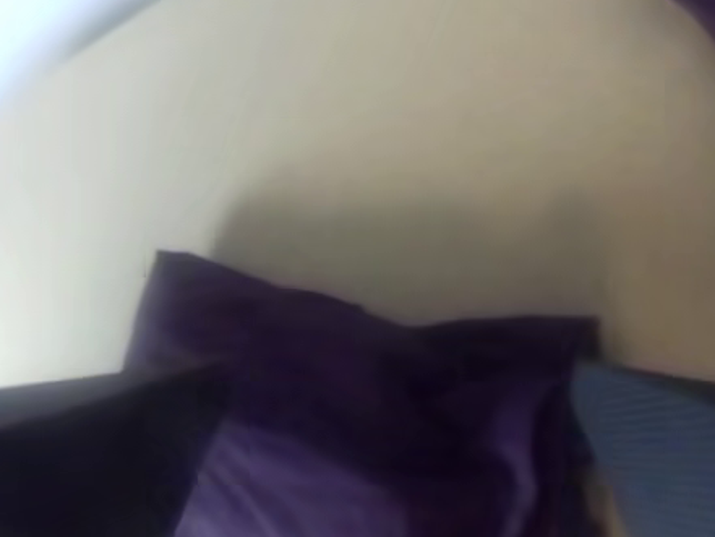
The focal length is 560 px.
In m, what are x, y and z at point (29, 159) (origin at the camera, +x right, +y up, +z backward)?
(-0.393, 0.122, -0.573)

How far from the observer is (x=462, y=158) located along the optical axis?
0.915 feet

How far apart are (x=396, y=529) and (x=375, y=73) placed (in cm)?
25.3

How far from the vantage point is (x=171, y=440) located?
0.275ft

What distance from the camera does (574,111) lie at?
0.821 ft

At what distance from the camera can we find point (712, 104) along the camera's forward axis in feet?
0.70

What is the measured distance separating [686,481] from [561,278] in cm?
18.4

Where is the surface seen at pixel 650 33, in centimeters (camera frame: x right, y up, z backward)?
(14.6, 11.8, -23.4)

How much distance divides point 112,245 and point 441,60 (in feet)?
0.99

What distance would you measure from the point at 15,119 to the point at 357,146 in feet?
1.93

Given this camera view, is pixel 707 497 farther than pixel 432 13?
No

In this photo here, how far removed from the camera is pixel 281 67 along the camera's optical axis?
1.195 feet

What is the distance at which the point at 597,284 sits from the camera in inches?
9.11

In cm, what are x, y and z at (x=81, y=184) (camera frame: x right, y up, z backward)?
(-26.6, 7.6, -48.4)

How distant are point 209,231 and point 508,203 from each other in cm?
20.3

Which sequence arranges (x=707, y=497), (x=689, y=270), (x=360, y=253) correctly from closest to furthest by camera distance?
1. (x=707, y=497)
2. (x=689, y=270)
3. (x=360, y=253)

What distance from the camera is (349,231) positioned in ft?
1.01

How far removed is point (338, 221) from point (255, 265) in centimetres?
6.3

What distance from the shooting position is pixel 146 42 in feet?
1.56

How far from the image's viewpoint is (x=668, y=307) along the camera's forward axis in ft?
0.70

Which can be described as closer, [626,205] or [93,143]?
[626,205]

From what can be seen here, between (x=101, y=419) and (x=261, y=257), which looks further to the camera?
(x=261, y=257)

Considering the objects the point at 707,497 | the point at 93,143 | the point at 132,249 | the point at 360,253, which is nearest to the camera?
the point at 707,497
